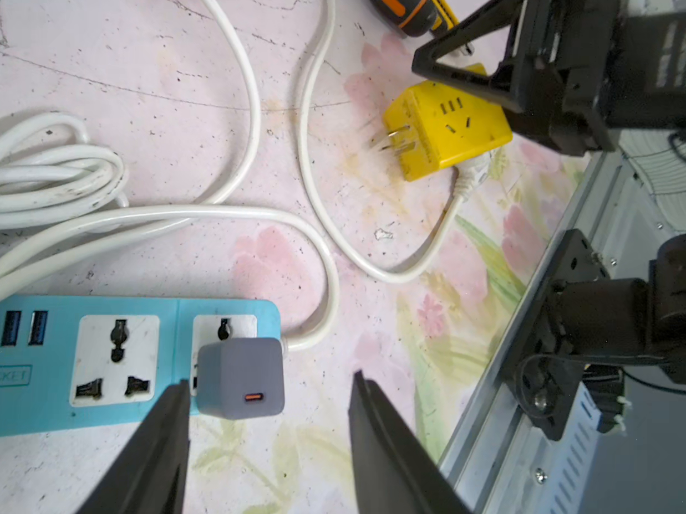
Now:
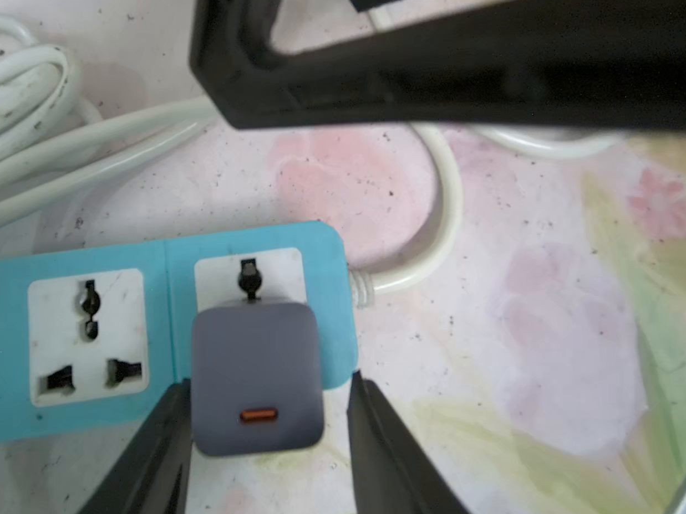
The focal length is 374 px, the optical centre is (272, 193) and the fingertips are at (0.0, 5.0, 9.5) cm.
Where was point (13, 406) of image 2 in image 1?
[54, 406]
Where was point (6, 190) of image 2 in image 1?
[60, 245]
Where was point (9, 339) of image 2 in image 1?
[59, 355]
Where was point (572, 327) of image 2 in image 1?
[385, 384]
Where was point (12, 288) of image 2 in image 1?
[68, 318]
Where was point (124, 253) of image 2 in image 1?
[149, 304]
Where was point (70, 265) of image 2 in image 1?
[110, 307]
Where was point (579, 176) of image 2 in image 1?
[396, 294]
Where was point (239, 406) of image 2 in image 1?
[245, 391]
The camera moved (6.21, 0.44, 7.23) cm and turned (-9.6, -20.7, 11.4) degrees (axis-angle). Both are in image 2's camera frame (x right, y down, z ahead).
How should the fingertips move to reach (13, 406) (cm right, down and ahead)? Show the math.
In image 1: (54, 406)
Lens distortion: small
Without the rotation = (54, 406) rotated by (9.6, 20.7, -11.4) degrees = (249, 332)
Disparity in x = 249 - 13 = 236 px
Pixels from centre = 249 - 272 = -23 px
Depth = (focal length * move right - pixels from centre * move ahead) / disparity = (374 * 6.21 - (-23) * 7.23) / 236 = (2322.54 - (-166.29)) / 236 = 2488.83 / 236 = 10.5 cm
Right of the camera ≈ -7.3 cm
Down from the camera ≈ 5.6 cm
From the fingertips = (right, down, depth) - fingertips = (-7.3, 5.6, 10.5) - (0.0, 5.0, 9.5) = (-7.3, 0.6, 1.0) cm
Would closing now pinch that exact spot? no
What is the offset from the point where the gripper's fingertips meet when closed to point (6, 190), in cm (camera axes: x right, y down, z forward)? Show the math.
In image 1: (60, 245)
Lens distortion: small
Without the rotation = (60, 245) rotated by (9.6, 20.7, -11.4) degrees = (221, 203)
Disparity in x = 221 - 6 = 215 px
Pixels from centre = 221 - 272 = -51 px
Depth = (focal length * move right - pixels from centre * move ahead) / disparity = (374 * 6.21 - (-51) * 7.23) / 215 = (2322.54 - (-368.73)) / 215 = 2691.27 / 215 = 12.5 cm
Right of the camera = (x - centre x) * depth / focal length = (6 - 272) * 12.5 / 374 = -8.9 cm
Down from the camera = (y - centre y) * depth / focal length = (190 - 193) * 12.5 / 374 = -0.1 cm
From the fingertips = (right, down, depth) - fingertips = (-8.9, -0.1, 12.5) - (0.0, 5.0, 9.5) = (-8.9, -5.1, 3.0) cm
Would closing now pinch that exact spot? no
